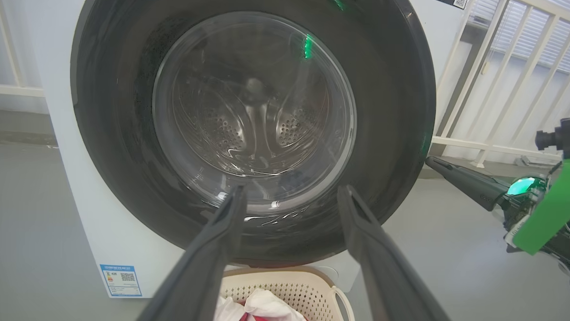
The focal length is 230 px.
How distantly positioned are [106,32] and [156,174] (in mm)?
211

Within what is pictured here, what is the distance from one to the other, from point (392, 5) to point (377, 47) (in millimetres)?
54

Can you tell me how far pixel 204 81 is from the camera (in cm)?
40.0

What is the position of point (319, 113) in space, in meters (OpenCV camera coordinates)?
(0.063, -0.085, 0.424)

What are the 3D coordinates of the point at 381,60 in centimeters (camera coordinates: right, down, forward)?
(13.5, -13.9, 32.4)

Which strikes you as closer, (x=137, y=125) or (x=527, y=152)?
(x=137, y=125)

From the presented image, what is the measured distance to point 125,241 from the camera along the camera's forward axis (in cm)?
47.2

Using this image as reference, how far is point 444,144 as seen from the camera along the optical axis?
1.721m

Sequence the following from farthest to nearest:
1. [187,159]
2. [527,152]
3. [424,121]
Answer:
[527,152], [187,159], [424,121]

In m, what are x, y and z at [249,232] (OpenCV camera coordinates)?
(-0.068, 0.142, 0.450)

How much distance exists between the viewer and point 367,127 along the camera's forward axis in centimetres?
38.2

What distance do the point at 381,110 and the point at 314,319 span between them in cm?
50.1

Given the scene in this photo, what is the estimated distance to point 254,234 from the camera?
0.452 m

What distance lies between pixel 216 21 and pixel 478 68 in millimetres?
1784

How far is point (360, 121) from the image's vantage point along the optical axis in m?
0.382

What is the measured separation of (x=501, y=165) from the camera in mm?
1690

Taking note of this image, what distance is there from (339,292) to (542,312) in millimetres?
779

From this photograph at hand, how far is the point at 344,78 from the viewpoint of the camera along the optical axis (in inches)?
14.44

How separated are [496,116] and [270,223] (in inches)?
75.98

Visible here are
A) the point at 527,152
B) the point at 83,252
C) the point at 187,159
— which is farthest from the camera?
the point at 527,152

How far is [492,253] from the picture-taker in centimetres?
91.4

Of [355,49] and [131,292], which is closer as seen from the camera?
[355,49]
